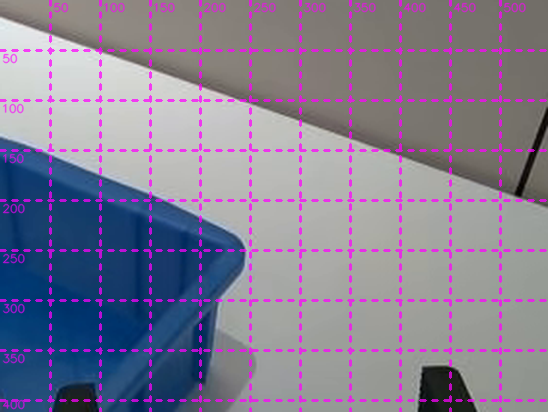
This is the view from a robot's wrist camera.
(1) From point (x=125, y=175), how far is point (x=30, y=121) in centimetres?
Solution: 8.8 centimetres
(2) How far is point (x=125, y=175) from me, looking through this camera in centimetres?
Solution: 47.1 centimetres
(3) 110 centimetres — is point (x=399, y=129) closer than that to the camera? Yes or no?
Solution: yes
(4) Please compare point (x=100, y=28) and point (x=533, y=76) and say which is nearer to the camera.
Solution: point (x=533, y=76)
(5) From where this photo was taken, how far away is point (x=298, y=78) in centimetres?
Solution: 53.7 centimetres
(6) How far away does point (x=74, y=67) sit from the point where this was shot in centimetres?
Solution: 56.4 centimetres
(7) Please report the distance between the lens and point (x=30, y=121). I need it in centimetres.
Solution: 50.6 centimetres
